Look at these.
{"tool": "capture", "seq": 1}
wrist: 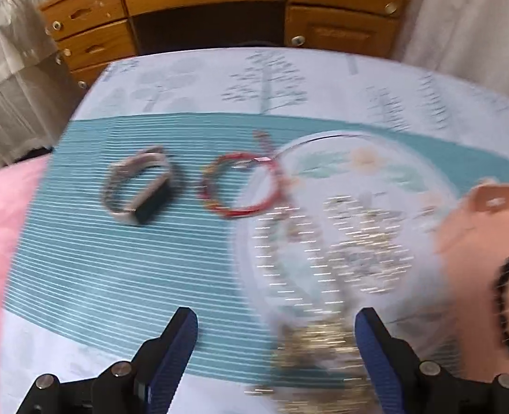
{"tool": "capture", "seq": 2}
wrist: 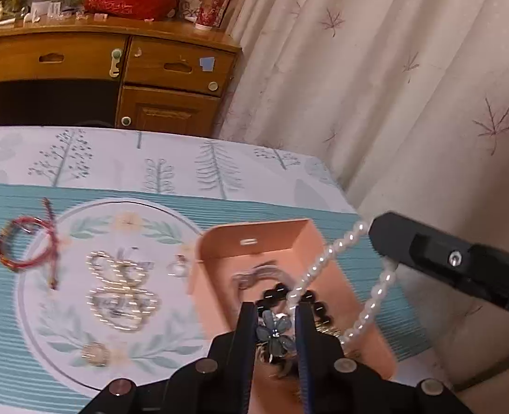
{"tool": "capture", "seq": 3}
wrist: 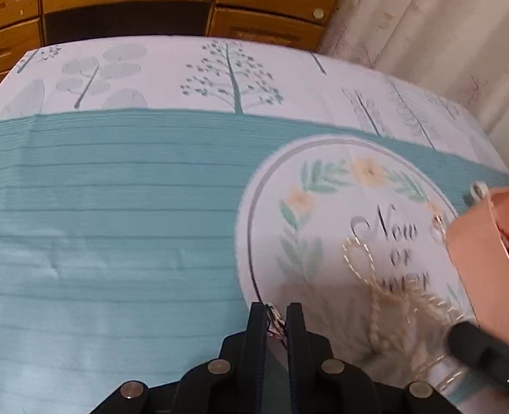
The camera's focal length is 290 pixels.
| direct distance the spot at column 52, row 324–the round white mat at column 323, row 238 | 6.0 in |
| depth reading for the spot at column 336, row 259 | 6.1 in |
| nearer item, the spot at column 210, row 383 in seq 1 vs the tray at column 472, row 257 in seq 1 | The spot at column 210, row 383 in seq 1 |
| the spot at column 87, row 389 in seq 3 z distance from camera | 3.6 in |
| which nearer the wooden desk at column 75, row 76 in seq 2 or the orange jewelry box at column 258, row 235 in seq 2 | The orange jewelry box |
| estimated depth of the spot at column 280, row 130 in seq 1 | 10.0 in |
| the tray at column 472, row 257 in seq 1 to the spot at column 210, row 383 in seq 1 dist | 8.7 in |
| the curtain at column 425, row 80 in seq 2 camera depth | 14.3 in |
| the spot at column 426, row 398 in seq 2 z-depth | 2.0 in |
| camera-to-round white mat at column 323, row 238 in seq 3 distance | 6.4 in |
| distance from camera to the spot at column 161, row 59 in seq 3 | 9.0 in |
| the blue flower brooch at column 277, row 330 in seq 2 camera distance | 4.7 in |
